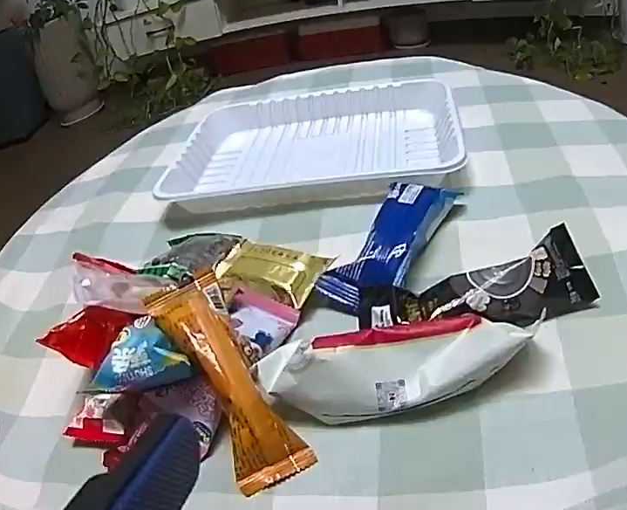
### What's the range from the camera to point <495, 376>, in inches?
10.1 inches

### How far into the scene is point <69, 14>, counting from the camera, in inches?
77.6 inches

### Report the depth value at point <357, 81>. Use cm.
62.0 centimeters

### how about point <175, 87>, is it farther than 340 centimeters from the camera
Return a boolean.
false

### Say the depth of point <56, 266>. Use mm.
430 millimeters

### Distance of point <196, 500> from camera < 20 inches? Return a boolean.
true

